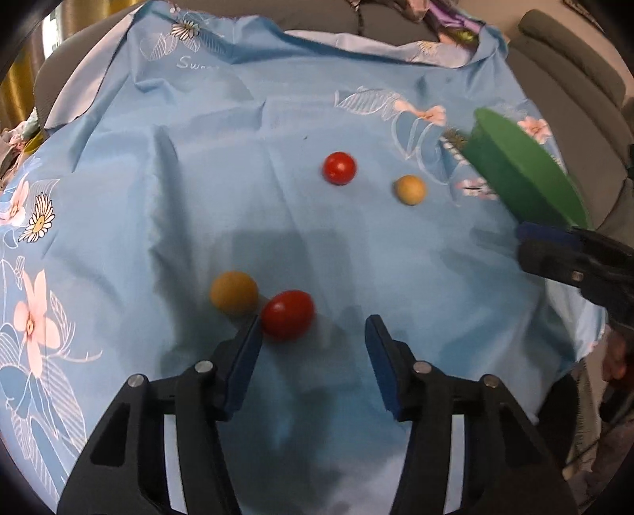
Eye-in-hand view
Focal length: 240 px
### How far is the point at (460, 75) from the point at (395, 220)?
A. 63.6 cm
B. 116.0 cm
A. 63.6 cm

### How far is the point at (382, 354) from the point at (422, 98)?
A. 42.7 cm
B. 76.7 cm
A. 42.7 cm

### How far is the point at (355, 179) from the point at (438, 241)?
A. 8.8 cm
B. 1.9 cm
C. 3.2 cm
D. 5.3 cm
A. 8.8 cm

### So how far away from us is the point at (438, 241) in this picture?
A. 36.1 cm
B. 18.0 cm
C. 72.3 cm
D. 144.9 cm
B. 18.0 cm

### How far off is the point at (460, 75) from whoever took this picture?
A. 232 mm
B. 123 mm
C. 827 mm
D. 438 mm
D. 438 mm

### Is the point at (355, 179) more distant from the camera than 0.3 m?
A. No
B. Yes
A. No

